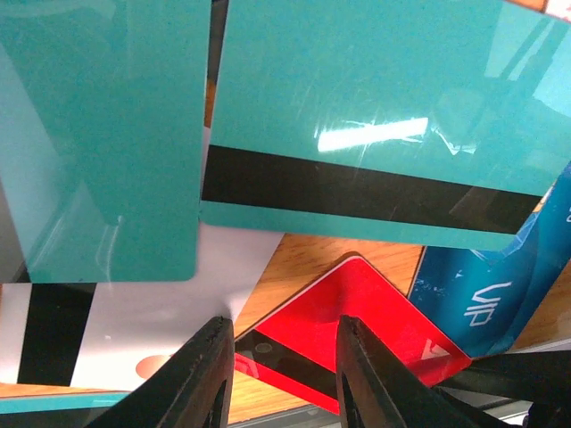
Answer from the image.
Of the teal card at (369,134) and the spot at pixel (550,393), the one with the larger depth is the spot at pixel (550,393).
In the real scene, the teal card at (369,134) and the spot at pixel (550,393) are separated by 12.8 centimetres, point to point.
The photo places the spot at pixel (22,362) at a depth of 8.8 centimetres.
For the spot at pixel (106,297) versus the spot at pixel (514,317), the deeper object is the spot at pixel (514,317).
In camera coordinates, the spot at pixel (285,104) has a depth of 6.4 centimetres.
